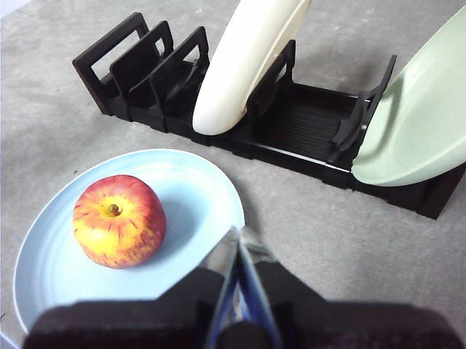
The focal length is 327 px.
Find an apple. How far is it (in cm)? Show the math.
Pixel: (118, 220)
Opposite edges: (98, 180), (139, 264)
Size in the image = √((139 − 98)² + (264 − 180)²) = 93 px
Physical size ≈ 7.3 cm
Distance = focal length × physical size / size in the image = 327 × 7.3 / 93 = 25.7 cm
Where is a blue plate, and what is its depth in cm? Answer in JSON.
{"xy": [196, 197], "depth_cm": 31.8}
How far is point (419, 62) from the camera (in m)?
0.324
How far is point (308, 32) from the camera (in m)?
0.479
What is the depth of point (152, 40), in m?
0.402
